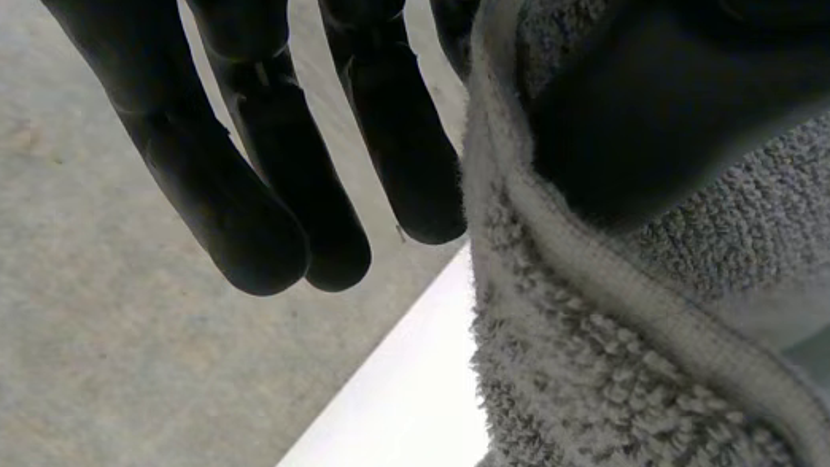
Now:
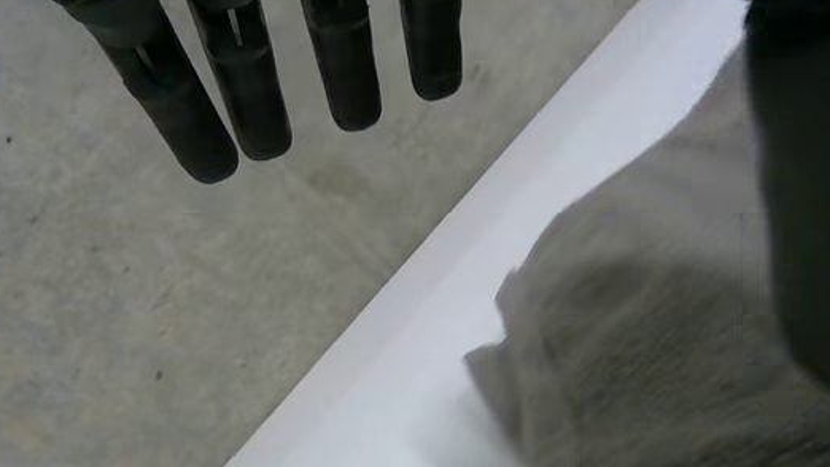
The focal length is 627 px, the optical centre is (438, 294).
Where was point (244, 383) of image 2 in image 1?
[357, 320]
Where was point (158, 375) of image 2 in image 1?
[293, 313]
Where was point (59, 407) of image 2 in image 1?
[221, 338]
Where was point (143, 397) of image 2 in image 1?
[283, 331]
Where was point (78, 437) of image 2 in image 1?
[235, 361]
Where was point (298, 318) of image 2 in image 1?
[397, 269]
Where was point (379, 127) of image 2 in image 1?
[460, 117]
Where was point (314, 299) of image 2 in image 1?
[409, 254]
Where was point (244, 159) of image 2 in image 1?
[358, 142]
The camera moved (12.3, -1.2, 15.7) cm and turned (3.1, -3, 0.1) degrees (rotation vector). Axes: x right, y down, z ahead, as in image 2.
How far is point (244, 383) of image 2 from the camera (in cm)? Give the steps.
Match in image 1: (357, 320)
Lens distortion: small
Without the rotation = (357, 320) rotated by (-3.1, 3, -0.1) degrees = (390, 354)
Parallax in x = 390 - 244 = 146 px
Pixels from centre = 390 - 438 = -48 px
Depth = (focal length · move right - pixels from centre · move ahead) / parallax = (627 · 12.3 - (-48) · 15.7) / 146 = (7712.1 - (-753.6)) / 146 = 8465.7 / 146 = 58.0 cm
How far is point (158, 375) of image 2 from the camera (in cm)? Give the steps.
Match in image 1: (293, 313)
Lens distortion: small
Without the rotation = (293, 313) rotated by (-3.1, 3, -0.1) degrees = (327, 347)
Parallax in x = 327 - 158 = 169 px
Pixels from centre = 327 - 438 = -111 px
Depth = (focal length · move right - pixels from centre · move ahead) / parallax = (627 · 12.3 - (-111) · 15.7) / 169 = (7712.1 - (-1742.7)) / 169 = 9454.8 / 169 = 55.9 cm
